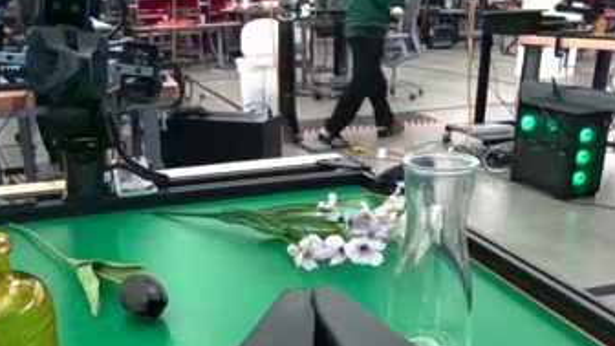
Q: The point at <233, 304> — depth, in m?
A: Approx. 0.537 meters
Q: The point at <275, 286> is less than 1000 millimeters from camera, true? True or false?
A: True
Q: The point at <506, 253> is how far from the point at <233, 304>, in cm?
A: Approx. 27.4 centimeters
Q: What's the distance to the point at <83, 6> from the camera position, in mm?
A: Approx. 559 millimeters
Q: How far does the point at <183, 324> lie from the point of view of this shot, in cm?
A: Approx. 50.3 centimeters
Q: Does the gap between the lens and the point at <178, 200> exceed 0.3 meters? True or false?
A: True
